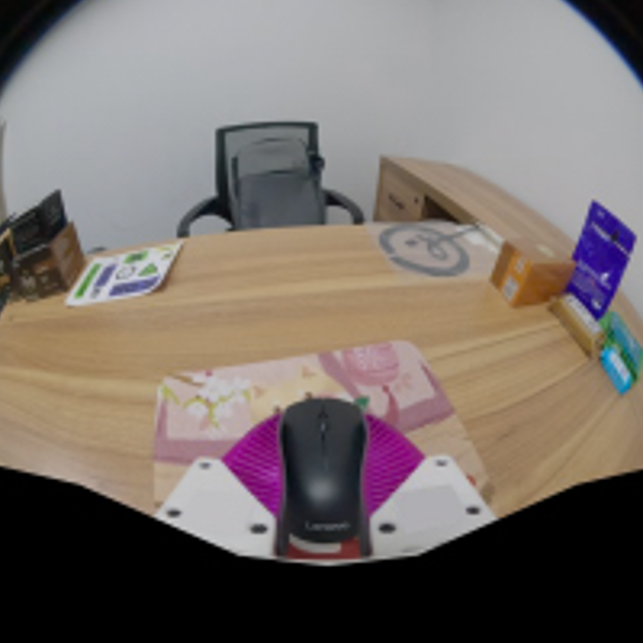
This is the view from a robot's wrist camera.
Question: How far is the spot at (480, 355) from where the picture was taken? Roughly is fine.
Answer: 27 centimetres, roughly.

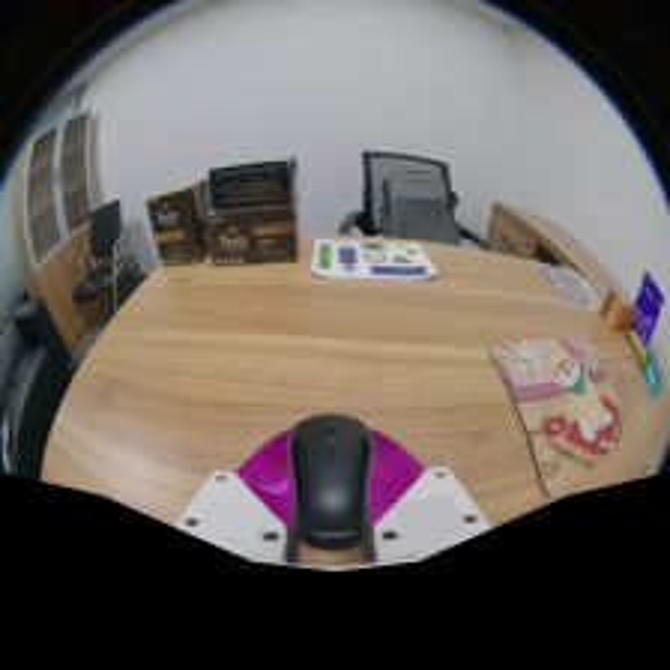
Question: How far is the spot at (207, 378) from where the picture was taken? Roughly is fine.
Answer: 24 centimetres, roughly.

